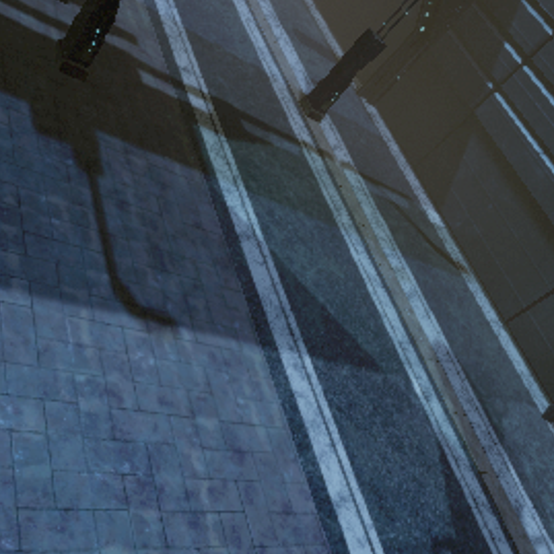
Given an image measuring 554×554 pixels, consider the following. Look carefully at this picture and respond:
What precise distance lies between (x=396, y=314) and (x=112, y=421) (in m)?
8.27

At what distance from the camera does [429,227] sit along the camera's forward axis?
19149 mm

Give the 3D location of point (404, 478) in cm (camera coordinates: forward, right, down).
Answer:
(1053, 198, 324)

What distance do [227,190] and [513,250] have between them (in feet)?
30.7

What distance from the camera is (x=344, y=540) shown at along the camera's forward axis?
8657mm

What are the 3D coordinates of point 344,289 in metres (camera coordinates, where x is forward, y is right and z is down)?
(13.31, 1.27, 0.30)

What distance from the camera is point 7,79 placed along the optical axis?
10.1 meters

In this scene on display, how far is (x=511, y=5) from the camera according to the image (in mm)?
20337

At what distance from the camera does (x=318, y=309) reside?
1208 cm

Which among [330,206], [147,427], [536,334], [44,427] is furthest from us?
[536,334]

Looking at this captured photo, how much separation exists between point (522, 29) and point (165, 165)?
12.8 m

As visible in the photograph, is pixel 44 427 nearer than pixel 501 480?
Yes

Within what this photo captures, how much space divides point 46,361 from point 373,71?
1938cm

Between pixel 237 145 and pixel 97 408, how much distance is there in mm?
8248

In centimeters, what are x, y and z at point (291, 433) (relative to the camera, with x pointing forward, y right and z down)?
(932, 17, 226)

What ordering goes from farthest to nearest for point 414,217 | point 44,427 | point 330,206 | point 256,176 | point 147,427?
1. point 414,217
2. point 330,206
3. point 256,176
4. point 147,427
5. point 44,427

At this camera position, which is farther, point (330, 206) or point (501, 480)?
point (330, 206)

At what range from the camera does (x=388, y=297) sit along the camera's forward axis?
14499 millimetres

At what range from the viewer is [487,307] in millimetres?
18145

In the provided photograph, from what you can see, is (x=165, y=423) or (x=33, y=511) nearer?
(x=33, y=511)

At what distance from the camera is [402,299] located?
14.8 metres

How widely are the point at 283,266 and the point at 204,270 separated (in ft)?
7.11

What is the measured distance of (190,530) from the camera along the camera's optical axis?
703 centimetres
